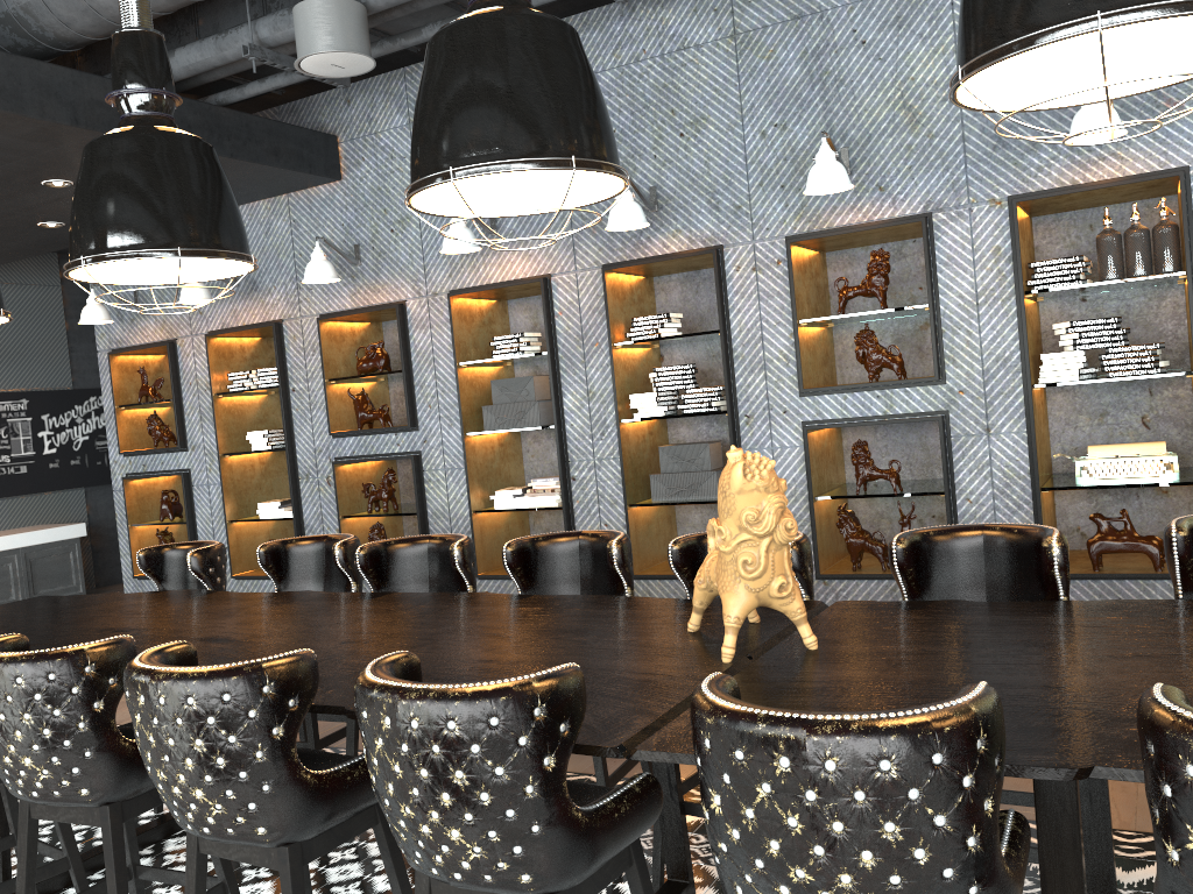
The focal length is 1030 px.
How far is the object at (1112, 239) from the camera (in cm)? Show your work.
Endpoints: (1106, 206), (1110, 280)
Actual size ~ 34.2 cm
Size in pixels = sqrt((1110 - 1106)**2 + (280 - 206)**2) = 74 px
Depth = focal length * actual size / size in pixels = 1030 * 34.2 / 74 = 476.0 cm
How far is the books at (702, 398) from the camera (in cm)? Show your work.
Endpoints: (682, 399), (722, 396)
Actual size ~ 23.1 cm
Size in pixels = sqrt((722 - 682)**2 + (399 - 396)**2) = 40 px
Depth = focal length * actual size / size in pixels = 1030 * 23.1 / 40 = 594.8 cm
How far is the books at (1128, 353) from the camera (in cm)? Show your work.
Endpoints: (1100, 355), (1161, 351)
Actual size ~ 28.8 cm
Size in pixels = sqrt((1161 - 1100)**2 + (355 - 351)**2) = 61 px
Depth = focal length * actual size / size in pixels = 1030 * 28.8 / 61 = 486.3 cm
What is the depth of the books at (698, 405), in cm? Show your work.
Endpoints: (677, 407), (725, 405)
Actual size ~ 27.6 cm
Size in pixels = sqrt((725 - 677)**2 + (407 - 405)**2) = 48 px
Depth = focal length * actual size / size in pixels = 1030 * 27.6 / 48 = 592.2 cm
